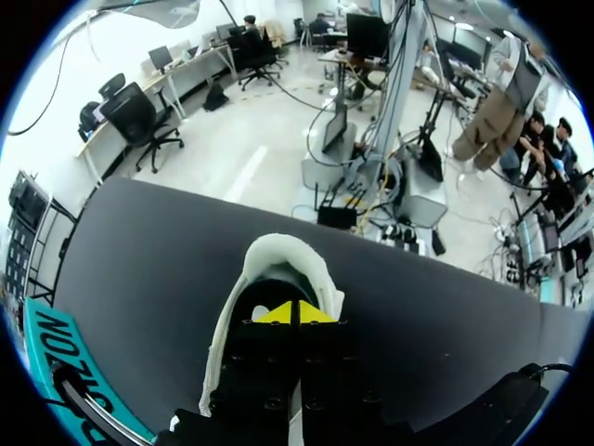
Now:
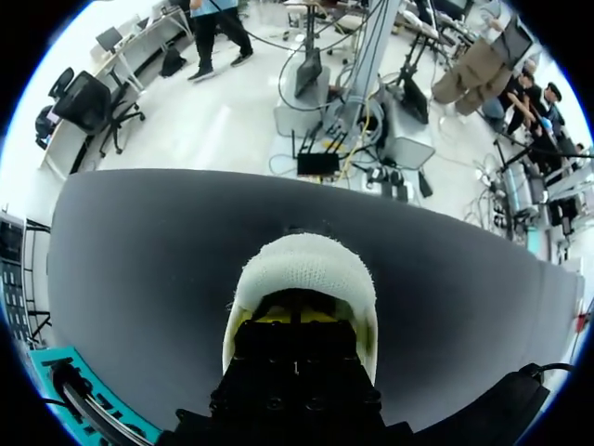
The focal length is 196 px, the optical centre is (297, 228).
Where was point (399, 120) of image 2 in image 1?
[416, 178]
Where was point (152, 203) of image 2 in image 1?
[186, 218]
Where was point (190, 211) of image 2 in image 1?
[216, 231]
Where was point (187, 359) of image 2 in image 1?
[182, 345]
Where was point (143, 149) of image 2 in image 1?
[177, 174]
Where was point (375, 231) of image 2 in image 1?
[357, 266]
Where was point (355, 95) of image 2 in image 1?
[376, 153]
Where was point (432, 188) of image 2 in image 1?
[445, 246]
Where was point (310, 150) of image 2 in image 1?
[331, 204]
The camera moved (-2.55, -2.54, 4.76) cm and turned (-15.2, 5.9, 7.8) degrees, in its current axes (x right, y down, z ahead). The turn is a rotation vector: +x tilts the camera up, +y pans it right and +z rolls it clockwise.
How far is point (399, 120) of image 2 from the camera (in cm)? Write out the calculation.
Same point in image 1: (416, 178)
Lens distortion: too large to triangulate
Depth ~ 71.6 cm
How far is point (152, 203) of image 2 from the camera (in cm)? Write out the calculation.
Same point in image 1: (186, 218)
Lens distortion: too large to triangulate
Depth ~ 18.5 cm
